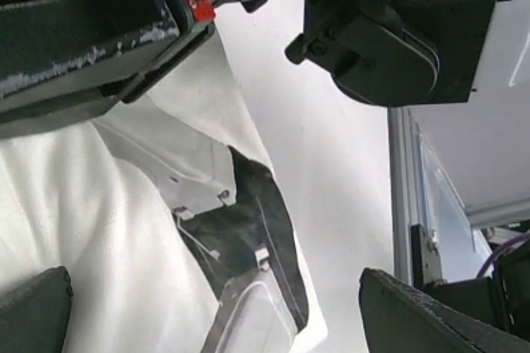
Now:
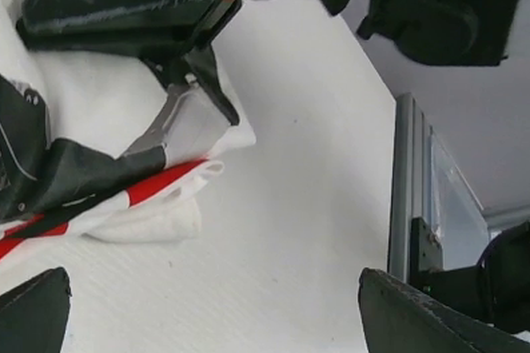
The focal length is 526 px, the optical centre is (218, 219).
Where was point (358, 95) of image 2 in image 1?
hidden
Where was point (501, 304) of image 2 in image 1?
[518, 321]
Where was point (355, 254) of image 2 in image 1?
hidden
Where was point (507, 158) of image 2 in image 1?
[493, 156]
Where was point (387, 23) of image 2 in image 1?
moved
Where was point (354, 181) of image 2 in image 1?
[359, 191]
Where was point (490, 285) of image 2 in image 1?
[505, 305]
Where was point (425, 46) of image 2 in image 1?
moved
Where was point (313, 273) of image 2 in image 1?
[331, 304]
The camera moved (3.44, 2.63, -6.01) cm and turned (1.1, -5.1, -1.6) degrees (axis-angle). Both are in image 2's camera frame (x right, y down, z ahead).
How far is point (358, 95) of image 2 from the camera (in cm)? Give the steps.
Match in image 1: hidden, so can't triangulate
Depth ≈ 58.7 cm
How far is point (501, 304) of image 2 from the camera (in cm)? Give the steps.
Match in image 1: (518, 321)
Lens distortion: small
Corrected for the turn = (518, 321) rotated by (-1.1, 5.1, 1.6) degrees = (582, 347)
Parallax in x = 582 − 501 = 81 px
Pixels from centre = 582 − 218 = 364 px
Depth = (focal length × move right − pixels from centre × move ahead) / parallax = (526 × 3.44 − 364 × (-6.01)) / 81 = (1809.44 − (-2187.64)) / 81 = 3997.08 / 81 = 49.3 cm
